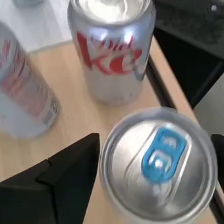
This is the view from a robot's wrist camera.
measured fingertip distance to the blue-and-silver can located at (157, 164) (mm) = 24
